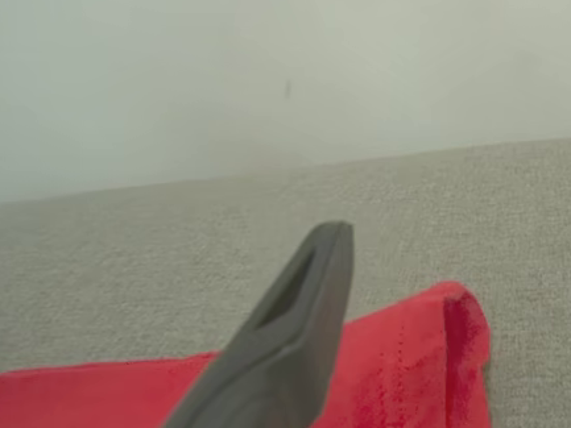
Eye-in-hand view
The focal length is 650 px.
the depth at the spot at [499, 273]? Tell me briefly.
Around 0.227 m.
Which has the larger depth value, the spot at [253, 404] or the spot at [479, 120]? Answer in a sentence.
The spot at [479, 120] is the farther one.
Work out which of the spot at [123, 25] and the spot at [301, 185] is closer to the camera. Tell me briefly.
The spot at [301, 185], it seems.
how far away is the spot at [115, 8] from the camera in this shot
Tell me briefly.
About 0.530 m.
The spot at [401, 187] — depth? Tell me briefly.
Maybe 0.312 m.
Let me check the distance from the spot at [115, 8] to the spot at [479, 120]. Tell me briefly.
Just about 0.276 m.
